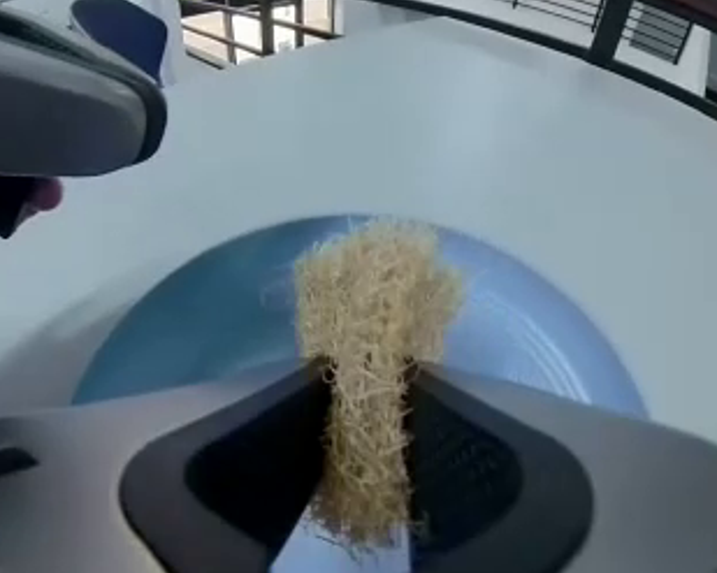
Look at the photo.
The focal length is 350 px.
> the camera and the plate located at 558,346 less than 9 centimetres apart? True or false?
False
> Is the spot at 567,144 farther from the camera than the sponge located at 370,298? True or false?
True
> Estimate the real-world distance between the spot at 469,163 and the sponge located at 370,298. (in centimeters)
25.6 centimetres
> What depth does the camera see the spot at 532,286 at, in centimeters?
18.4 centimetres
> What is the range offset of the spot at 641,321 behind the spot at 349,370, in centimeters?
10.6 centimetres
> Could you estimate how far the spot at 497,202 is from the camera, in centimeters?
27.9 centimetres
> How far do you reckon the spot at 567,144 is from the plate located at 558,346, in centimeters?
29.5 centimetres
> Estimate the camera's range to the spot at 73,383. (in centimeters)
16.5 centimetres
